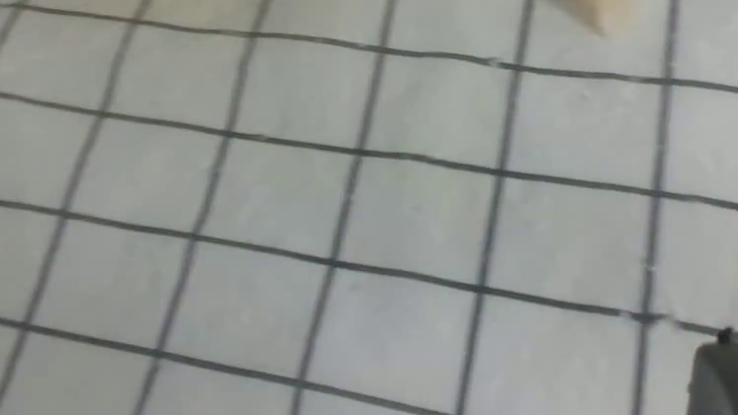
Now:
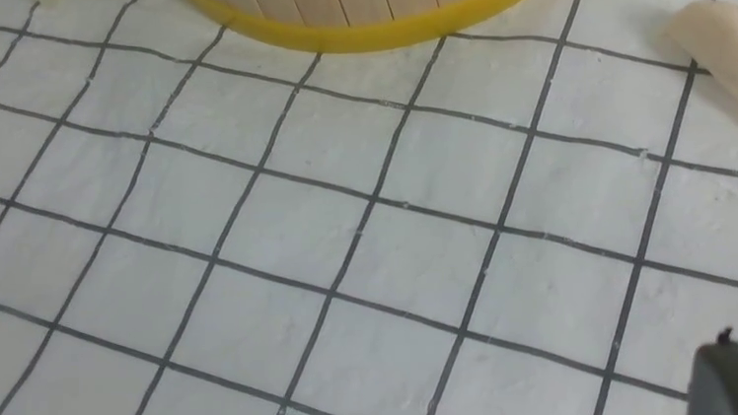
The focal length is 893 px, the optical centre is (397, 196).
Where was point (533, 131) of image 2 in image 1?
[383, 49]
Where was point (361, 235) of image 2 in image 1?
[219, 173]
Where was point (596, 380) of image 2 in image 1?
[468, 295]
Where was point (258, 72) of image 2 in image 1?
[91, 10]
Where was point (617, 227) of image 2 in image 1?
[476, 140]
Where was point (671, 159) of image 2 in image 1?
[522, 65]
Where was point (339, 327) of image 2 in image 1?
[207, 271]
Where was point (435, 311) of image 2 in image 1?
[303, 245]
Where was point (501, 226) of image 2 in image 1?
[361, 150]
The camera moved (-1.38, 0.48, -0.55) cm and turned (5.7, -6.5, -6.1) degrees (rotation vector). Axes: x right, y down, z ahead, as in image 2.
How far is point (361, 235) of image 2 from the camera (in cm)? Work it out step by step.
Same point in image 1: (219, 173)
Lens distortion: small
Corrected for the turn = (219, 173) rotated by (-5.7, 6.5, 6.1) degrees = (321, 248)
Parallax in x = 321 - 361 = -40 px
Pixels from centre = 321 - 397 = -76 px
Depth = (focal length * move right - pixels from centre * move ahead) / parallax = (893 * (-1.38) - (-76) * (-0.55)) / (-40) = (-1232.34 - 41.8) / (-40) = -1274.14 / (-40) = 31.9 cm
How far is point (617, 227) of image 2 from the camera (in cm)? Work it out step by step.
Same point in image 1: (476, 140)
Lens distortion: small
Corrected for the turn = (476, 140) rotated by (-5.7, 6.5, 6.1) degrees = (580, 243)
Parallax in x = 580 - 617 = -37 px
Pixels from centre = 580 - 397 = 183 px
Depth = (focal length * move right - pixels from centre * move ahead) / parallax = (893 * (-1.38) - 183 * (-0.55)) / (-37) = (-1232.34 - (-100.65)) / (-37) = -1131.69 / (-37) = 30.6 cm
